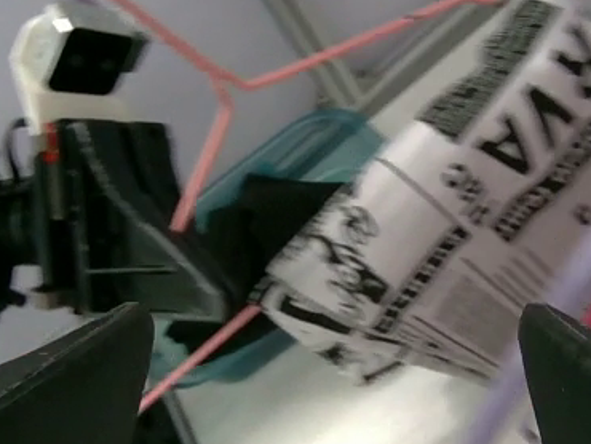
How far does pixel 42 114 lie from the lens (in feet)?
1.069

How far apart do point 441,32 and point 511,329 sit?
560 millimetres

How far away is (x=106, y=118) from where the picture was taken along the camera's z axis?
0.353 m

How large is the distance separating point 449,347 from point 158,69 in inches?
20.19

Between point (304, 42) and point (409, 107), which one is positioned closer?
point (304, 42)

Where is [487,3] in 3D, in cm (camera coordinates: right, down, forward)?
(27.5, -31.2, 87.4)

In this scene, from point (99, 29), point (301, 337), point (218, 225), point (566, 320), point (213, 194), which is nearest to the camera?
point (566, 320)

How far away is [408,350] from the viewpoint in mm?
406

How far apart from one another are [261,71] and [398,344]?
0.516m

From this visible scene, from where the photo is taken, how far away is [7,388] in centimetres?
9.6

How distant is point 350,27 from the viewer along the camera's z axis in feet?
2.810

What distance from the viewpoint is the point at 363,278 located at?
36.4cm

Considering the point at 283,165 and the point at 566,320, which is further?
the point at 283,165

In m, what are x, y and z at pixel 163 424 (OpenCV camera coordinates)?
(-0.153, 0.236, 0.742)

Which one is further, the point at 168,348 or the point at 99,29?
the point at 168,348

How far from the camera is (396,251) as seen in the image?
0.361 metres

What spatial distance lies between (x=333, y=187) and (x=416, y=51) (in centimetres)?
26.2

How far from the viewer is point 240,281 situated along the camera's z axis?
62.1 centimetres

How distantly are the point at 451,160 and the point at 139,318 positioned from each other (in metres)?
0.246

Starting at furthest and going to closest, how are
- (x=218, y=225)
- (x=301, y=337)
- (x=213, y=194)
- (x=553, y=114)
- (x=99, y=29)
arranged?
(x=213, y=194) → (x=218, y=225) → (x=301, y=337) → (x=553, y=114) → (x=99, y=29)

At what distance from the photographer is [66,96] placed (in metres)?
0.334

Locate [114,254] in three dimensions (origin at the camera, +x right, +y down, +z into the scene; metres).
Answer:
(-0.090, 0.017, 0.323)

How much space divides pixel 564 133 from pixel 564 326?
0.907 feet
